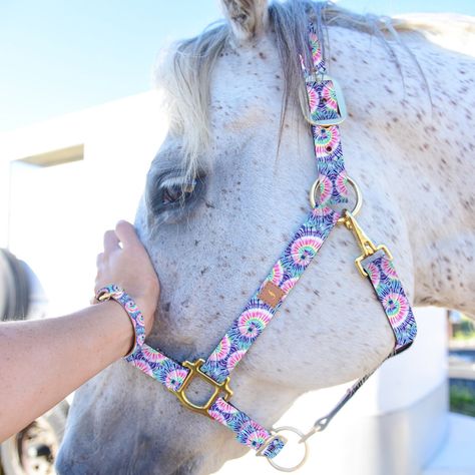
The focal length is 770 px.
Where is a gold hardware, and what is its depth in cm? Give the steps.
Pixel: (363, 242)
Opposite edges: (345, 209), (367, 276)
Apparent size = sqrt((367 - 345)^2 + (276 - 209)^2) = 71 px
True size: about 7.5 cm
Distance from the camera = focal length * true size / apparent size = 770 * 7.5 / 71 = 81.3 cm
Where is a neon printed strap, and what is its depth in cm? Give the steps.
Pixel: (325, 132)
Opposite edges: (311, 24), (335, 202)
Apparent size = sqrt((335 - 311)^2 + (202 - 24)^2) = 180 px
True size: about 19.8 cm
Distance from the camera = focal length * true size / apparent size = 770 * 19.8 / 180 = 84.7 cm
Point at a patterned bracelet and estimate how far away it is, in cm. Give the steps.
Pixel: (128, 309)
Opposite edges: (109, 285), (143, 341)
Apparent size = sqrt((143 - 109)^2 + (341 - 285)^2) = 66 px
True size: about 6.8 cm
Distance from the camera = focal length * true size / apparent size = 770 * 6.8 / 66 = 79.3 cm
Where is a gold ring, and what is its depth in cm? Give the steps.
Pixel: (354, 187)
Opposite edges: (310, 191), (362, 199)
Apparent size = sqrt((362 - 310)^2 + (199 - 191)^2) = 53 px
True size: about 5.7 cm
Distance from the camera = focal length * true size / apparent size = 770 * 5.7 / 53 = 82.8 cm
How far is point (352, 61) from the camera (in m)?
0.903
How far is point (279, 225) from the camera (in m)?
0.836
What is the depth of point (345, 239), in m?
0.838
